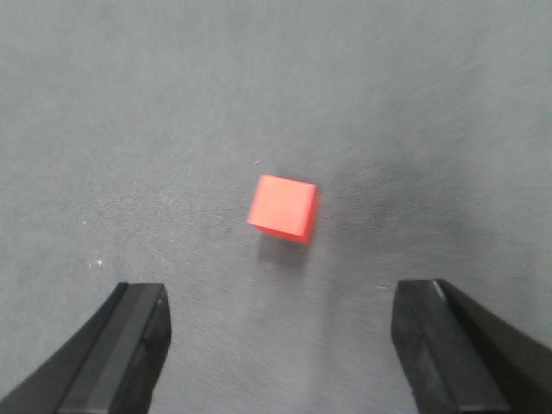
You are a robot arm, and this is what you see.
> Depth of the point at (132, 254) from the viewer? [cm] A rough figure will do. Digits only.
32
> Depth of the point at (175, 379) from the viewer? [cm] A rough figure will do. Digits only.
29
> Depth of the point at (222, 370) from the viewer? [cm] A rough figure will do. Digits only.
29
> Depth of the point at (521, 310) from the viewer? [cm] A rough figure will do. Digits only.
27
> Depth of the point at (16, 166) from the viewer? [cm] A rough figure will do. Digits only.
36
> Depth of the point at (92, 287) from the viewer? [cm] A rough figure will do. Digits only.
32
